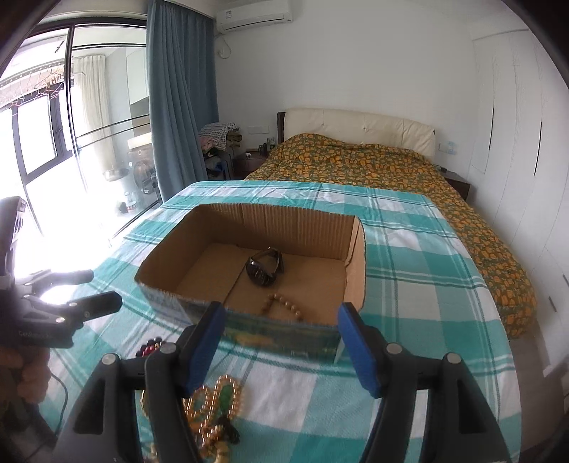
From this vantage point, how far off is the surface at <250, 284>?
Its depth is about 34 centimeters.
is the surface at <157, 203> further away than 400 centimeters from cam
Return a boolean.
False
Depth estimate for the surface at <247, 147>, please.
It's roughly 251 centimeters from the lens.
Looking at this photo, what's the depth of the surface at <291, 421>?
Approximately 18 centimeters.
